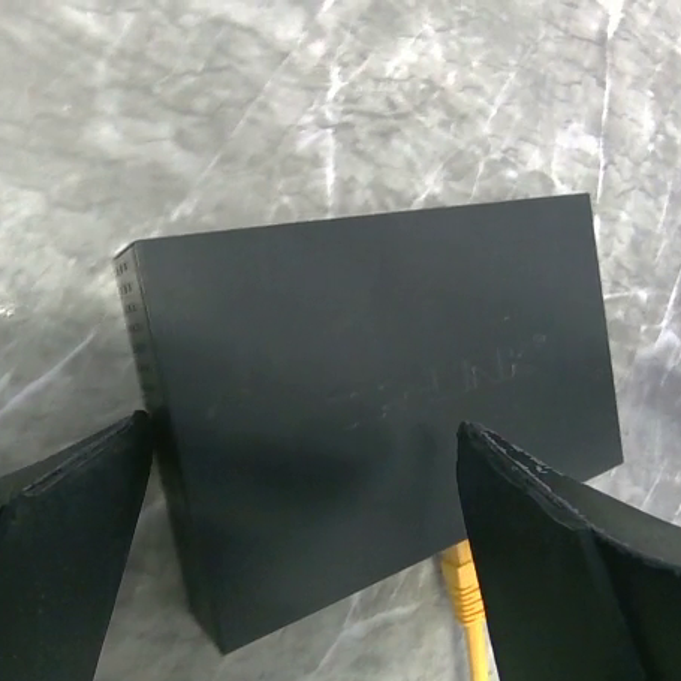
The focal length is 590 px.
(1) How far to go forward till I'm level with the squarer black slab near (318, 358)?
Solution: 0.6 inches
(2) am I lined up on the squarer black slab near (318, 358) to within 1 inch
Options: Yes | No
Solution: Yes
